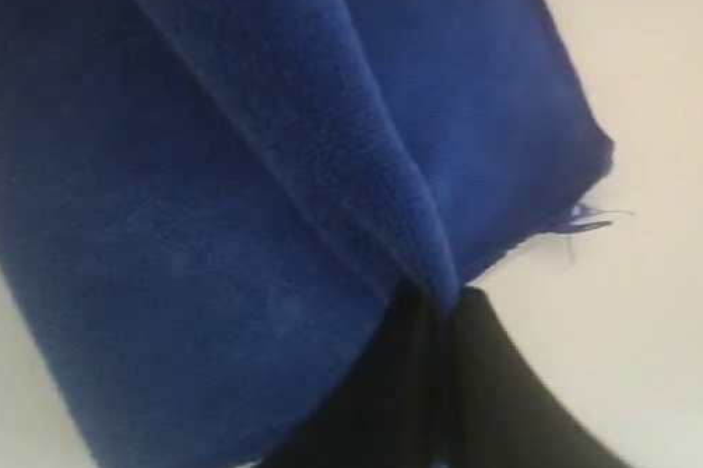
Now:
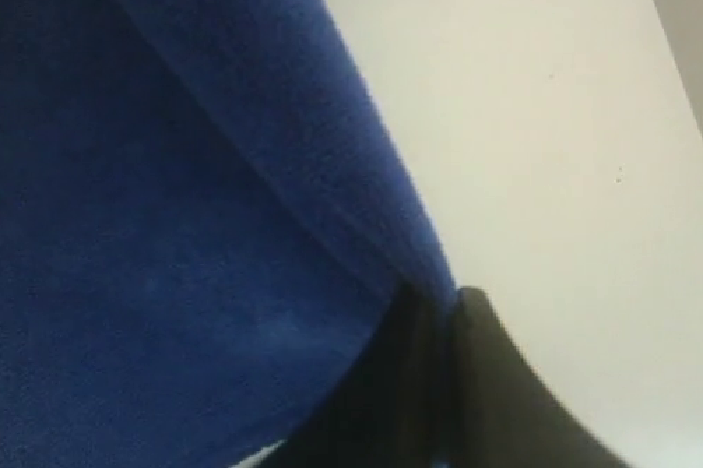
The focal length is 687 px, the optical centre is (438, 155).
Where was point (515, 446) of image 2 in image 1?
on the gripper
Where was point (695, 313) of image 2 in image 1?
out of view
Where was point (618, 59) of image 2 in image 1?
out of view
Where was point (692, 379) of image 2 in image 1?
out of view
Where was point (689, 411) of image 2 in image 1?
out of view
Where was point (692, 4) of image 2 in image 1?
out of view
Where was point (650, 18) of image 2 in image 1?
out of view
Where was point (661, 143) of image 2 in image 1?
out of view
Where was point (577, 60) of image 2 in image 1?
out of view
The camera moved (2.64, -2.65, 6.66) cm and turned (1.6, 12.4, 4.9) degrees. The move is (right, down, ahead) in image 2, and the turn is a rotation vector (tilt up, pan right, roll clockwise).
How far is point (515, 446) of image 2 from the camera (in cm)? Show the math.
In image 1: it moves with the camera, so can't triangulate
Depth ≈ 7.1 cm
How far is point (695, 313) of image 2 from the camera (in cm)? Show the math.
In image 1: out of view, so can't triangulate
Depth ≈ 35.8 cm
